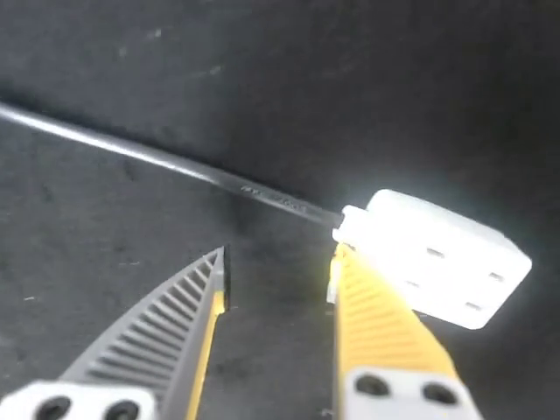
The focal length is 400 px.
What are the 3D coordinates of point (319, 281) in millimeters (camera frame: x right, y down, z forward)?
(17, 27, 139)

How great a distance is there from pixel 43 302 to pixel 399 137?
13.1 cm

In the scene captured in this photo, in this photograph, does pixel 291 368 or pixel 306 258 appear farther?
pixel 291 368

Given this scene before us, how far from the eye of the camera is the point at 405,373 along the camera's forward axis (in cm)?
7.7

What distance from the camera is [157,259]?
133 millimetres

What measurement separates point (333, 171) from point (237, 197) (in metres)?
0.03

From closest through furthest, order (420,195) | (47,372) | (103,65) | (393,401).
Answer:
(393,401) < (103,65) < (420,195) < (47,372)

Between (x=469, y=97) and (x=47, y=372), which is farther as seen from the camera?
(x=47, y=372)

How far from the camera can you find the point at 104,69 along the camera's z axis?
0.349 feet

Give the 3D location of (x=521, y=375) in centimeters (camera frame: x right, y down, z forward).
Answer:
(10.3, 7.0, 16.2)

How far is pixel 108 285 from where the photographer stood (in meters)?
0.14

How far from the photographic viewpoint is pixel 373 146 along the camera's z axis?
11.9cm

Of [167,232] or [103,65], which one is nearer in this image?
[103,65]

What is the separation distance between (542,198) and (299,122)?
83 millimetres

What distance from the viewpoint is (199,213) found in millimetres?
126

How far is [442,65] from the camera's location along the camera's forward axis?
110mm

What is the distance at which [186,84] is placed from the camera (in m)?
0.11

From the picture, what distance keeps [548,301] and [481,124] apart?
0.08 m

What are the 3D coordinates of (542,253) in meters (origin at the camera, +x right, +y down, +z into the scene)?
(0.093, 0.017, 0.137)

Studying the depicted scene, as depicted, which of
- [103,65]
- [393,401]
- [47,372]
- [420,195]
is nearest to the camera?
[393,401]

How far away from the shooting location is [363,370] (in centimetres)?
7.8

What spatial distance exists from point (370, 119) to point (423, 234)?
38 millimetres

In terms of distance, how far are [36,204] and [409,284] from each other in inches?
4.73
